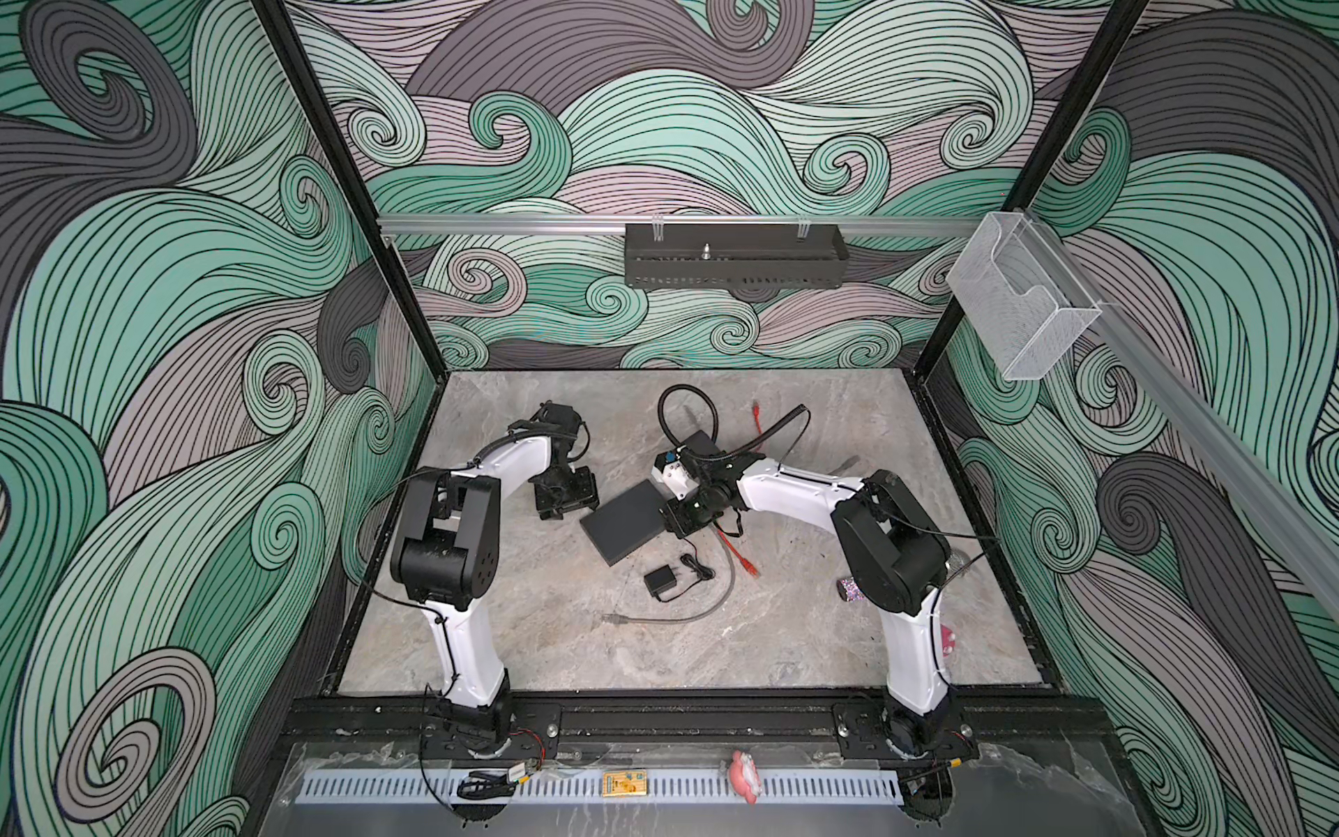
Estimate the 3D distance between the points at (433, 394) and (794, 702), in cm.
104.2
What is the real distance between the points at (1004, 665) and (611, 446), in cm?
79.2
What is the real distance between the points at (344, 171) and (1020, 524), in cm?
138.7
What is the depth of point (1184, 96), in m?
0.673
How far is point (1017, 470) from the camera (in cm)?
97.3
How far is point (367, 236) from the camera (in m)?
0.980
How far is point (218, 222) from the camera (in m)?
0.650
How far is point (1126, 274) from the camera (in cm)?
74.3
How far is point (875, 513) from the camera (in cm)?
58.3
